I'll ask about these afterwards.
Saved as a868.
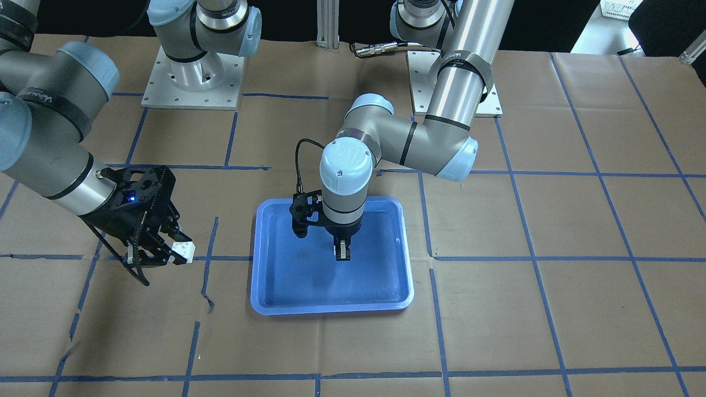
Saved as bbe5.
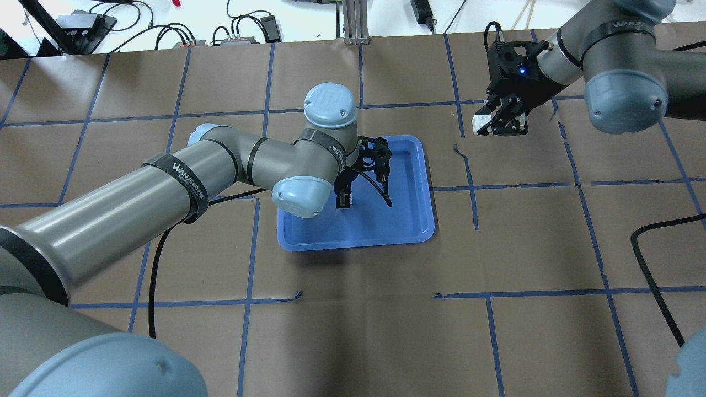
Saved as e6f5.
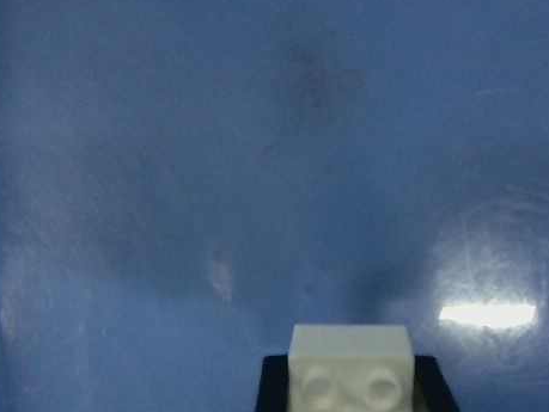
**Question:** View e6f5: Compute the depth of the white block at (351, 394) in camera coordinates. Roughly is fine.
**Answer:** Around 14 cm.

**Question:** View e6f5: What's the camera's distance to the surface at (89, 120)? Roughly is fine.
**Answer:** About 17 cm from the camera.

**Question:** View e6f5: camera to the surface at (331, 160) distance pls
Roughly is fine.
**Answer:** It's 17 cm away.

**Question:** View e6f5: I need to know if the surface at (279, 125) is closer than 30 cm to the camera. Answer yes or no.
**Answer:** Yes.

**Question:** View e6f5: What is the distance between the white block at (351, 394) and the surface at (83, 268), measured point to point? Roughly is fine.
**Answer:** Best guess: 9 cm.

